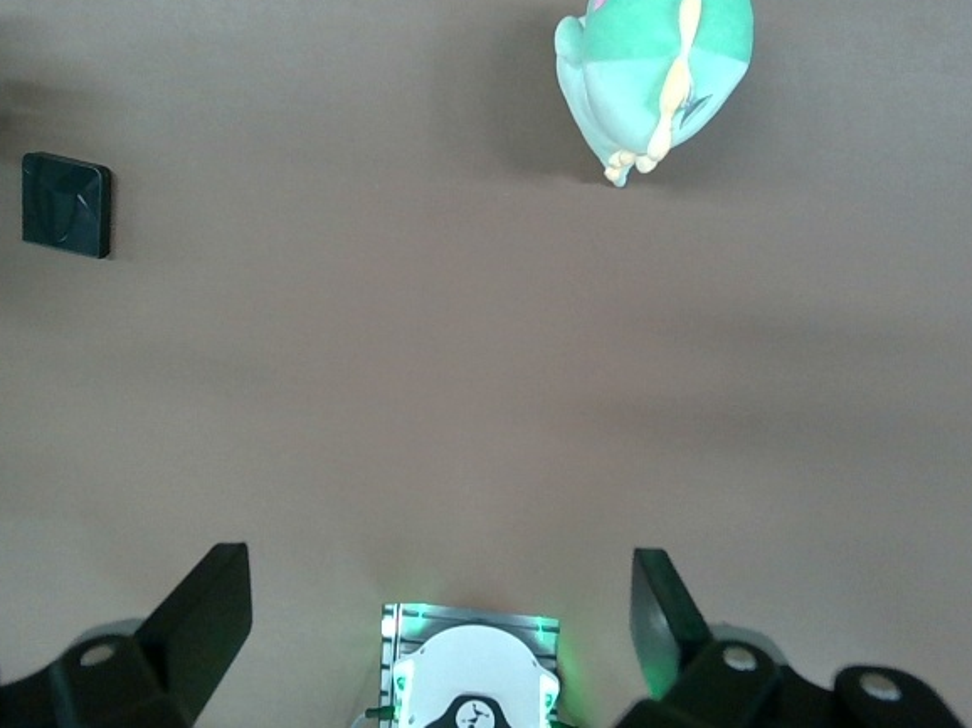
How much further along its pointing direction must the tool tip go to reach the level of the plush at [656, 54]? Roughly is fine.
23 cm
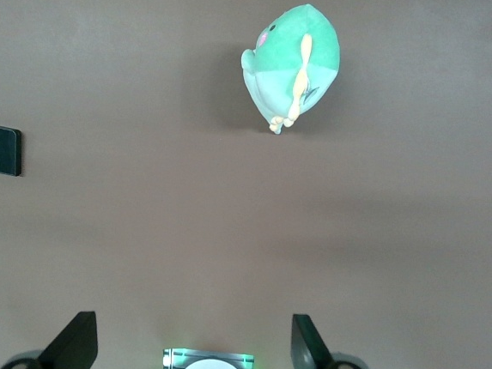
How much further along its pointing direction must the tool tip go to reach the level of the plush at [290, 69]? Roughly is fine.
24 cm
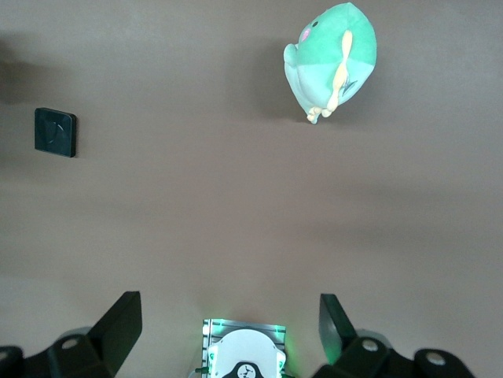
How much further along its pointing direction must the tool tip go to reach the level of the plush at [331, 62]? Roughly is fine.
23 cm
